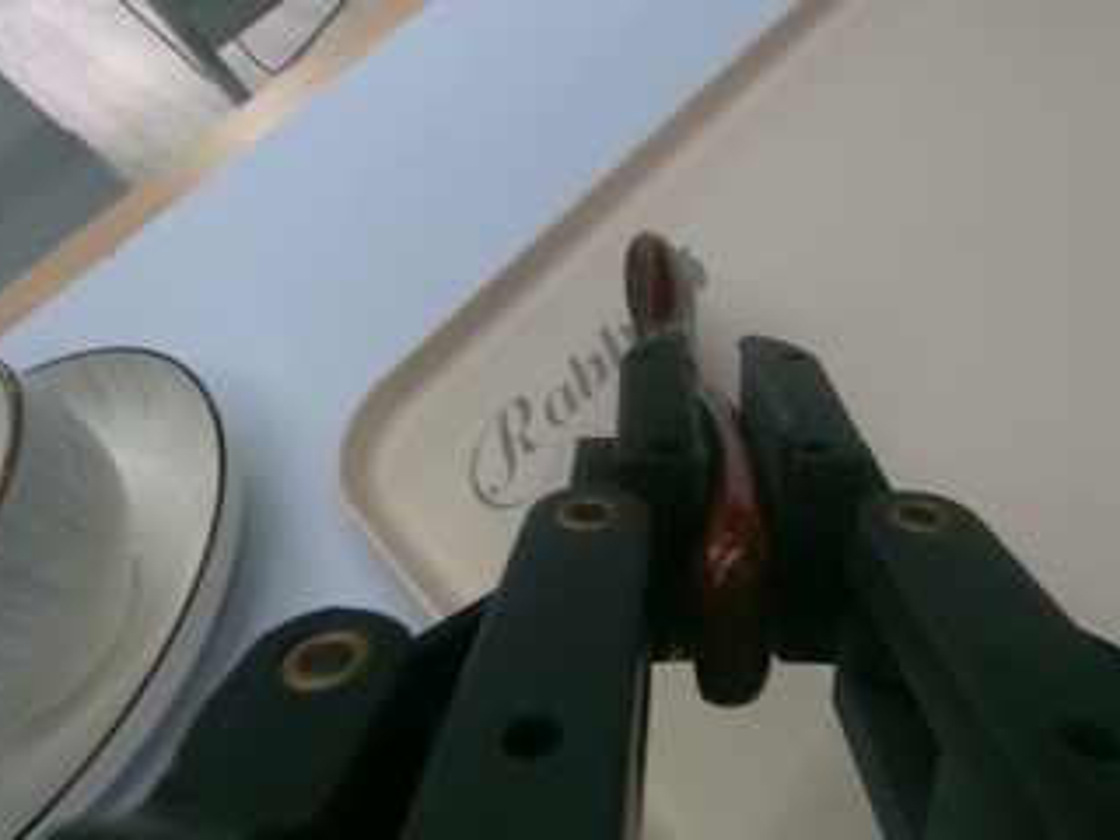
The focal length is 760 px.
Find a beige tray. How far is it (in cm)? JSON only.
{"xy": [1041, 201], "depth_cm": 21.6}
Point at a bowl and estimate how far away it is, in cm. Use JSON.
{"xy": [26, 561], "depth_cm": 17.1}
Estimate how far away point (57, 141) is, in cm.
137.9
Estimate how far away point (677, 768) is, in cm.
16.4
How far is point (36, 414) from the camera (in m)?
0.188
